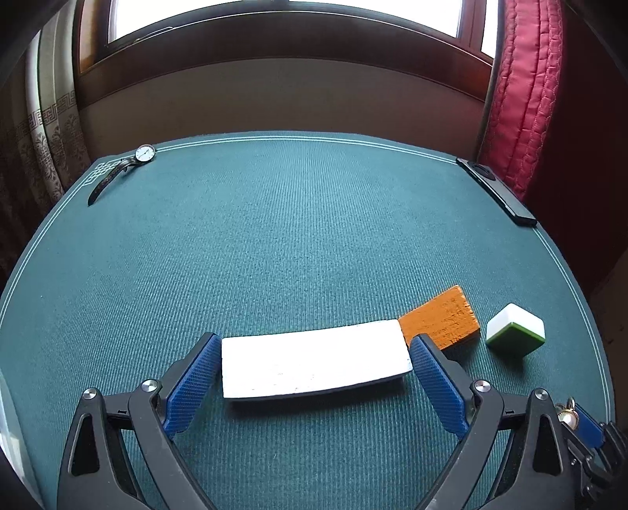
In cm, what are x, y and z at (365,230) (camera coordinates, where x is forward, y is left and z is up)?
(19.0, -4.1, 2.8)

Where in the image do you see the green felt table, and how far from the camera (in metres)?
(294, 235), 0.178 metres

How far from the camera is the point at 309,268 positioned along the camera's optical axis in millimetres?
159

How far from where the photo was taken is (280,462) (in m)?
0.084

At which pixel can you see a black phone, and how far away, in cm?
[496, 190], 27.6 cm

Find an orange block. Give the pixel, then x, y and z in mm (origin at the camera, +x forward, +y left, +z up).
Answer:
(439, 316), at (122, -71, -29)

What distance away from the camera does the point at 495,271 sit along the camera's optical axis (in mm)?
176

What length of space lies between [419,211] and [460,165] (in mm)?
220

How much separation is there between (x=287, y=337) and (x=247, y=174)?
0.611ft

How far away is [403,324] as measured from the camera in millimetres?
135

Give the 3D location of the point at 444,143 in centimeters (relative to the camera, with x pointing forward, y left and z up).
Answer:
(48.1, -32.4, 30.4)

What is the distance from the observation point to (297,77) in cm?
38.6

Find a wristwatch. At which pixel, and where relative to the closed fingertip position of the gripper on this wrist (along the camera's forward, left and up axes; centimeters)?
(137,156), offset (11.6, 24.8, 18.8)

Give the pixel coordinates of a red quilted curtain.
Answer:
(522, 98)

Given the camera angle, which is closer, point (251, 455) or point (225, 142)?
point (251, 455)

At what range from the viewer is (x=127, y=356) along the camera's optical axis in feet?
0.344

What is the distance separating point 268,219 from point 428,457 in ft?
0.642

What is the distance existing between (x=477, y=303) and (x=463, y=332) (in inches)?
2.43

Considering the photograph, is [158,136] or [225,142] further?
[158,136]

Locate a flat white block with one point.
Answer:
(314, 359)

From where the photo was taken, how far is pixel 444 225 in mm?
208

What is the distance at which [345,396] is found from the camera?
108mm
